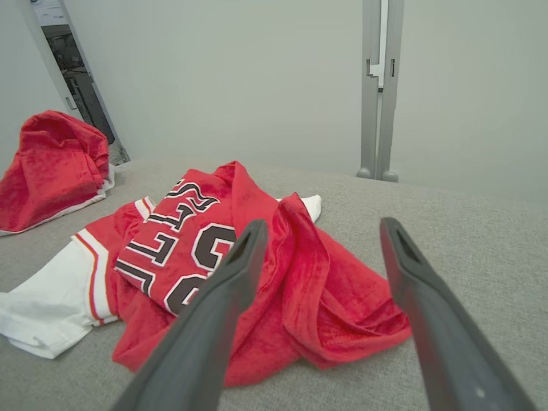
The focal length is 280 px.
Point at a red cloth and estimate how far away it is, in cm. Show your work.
Location: (51, 184)
Edge pixels: (21, 231), (85, 124)
Span in the image = sqrt((85 - 21)^2 + (231 - 124)^2) = 125 px
Physical span ≈ 17.9 cm
Depth = focal length * physical span / span in the image = 280 * 17.9 / 125 = 40.1 cm
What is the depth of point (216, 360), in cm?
6.5
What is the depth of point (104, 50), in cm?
90.3
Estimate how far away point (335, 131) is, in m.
0.741
